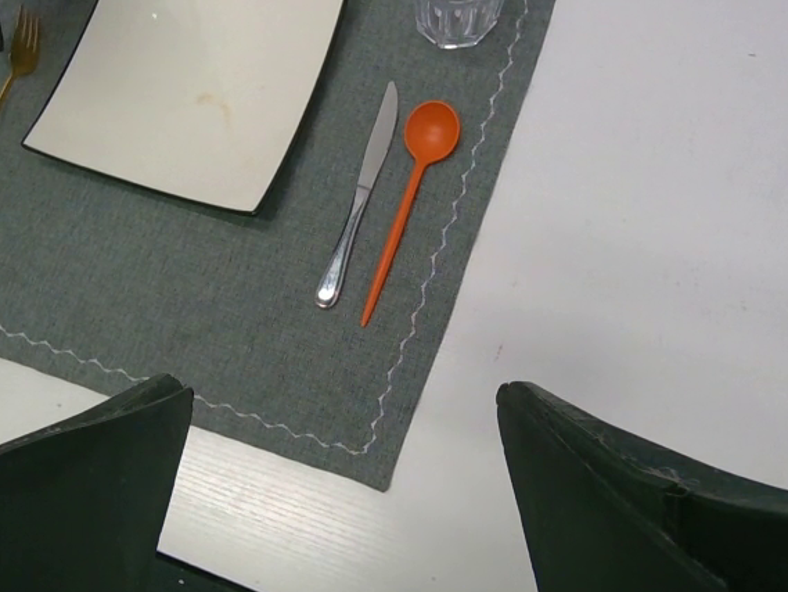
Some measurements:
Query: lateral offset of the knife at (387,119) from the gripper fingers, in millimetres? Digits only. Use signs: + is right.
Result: 30
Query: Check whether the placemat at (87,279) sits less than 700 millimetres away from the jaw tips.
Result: Yes.
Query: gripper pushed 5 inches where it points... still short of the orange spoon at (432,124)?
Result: Yes.
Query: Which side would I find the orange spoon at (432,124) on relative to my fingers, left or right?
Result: right
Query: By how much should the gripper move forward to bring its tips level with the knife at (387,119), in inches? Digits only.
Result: 12.1
